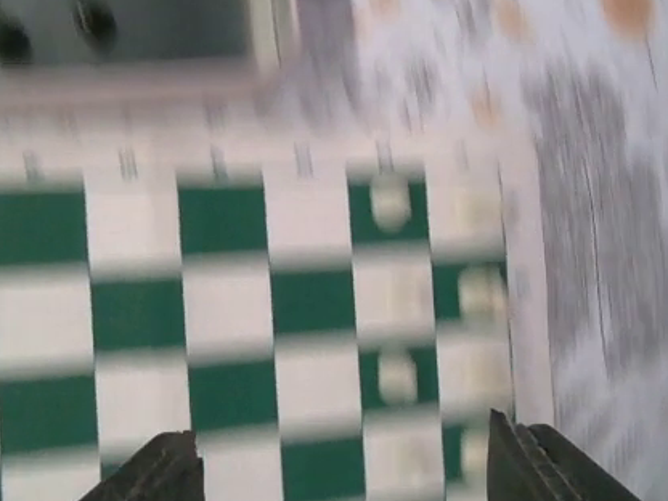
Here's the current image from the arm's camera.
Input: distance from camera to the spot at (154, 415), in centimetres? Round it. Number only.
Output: 29
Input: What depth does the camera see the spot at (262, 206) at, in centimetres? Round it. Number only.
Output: 30
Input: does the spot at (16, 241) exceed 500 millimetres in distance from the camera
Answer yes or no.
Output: no
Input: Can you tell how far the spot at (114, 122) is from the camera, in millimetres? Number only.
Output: 284
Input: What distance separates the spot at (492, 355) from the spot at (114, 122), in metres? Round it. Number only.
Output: 0.20
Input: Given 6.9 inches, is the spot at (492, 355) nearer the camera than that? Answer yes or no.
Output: no
